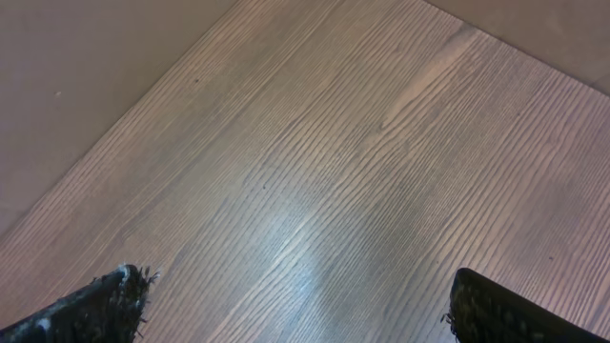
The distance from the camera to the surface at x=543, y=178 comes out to 0.459 metres.
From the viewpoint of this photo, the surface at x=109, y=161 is 0.531 metres away.
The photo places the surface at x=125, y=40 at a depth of 0.482 metres.
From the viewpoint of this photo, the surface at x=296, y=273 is 0.452 metres away.
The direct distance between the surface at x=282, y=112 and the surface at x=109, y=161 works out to 0.312 metres.
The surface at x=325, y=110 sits 0.523 metres from the camera.
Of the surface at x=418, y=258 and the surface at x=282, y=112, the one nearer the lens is the surface at x=418, y=258.
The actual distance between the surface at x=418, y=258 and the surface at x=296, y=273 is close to 0.178 metres.
